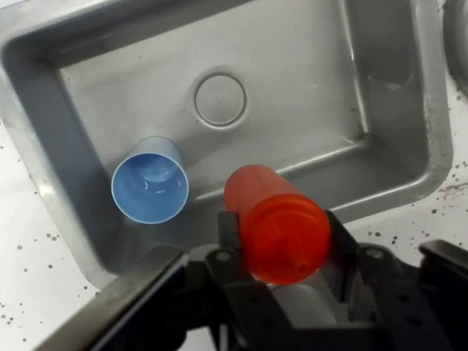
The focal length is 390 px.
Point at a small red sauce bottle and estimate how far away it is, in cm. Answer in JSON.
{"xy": [271, 214], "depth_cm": 14.2}
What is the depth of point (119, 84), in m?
0.29
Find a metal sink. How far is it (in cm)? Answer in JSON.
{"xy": [44, 195], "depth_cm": 24.0}
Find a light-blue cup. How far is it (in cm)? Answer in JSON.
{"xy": [150, 184], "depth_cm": 28.7}
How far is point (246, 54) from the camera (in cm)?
28.4
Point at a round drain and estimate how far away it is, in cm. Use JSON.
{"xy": [220, 100], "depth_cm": 29.6}
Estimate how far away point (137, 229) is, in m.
0.30
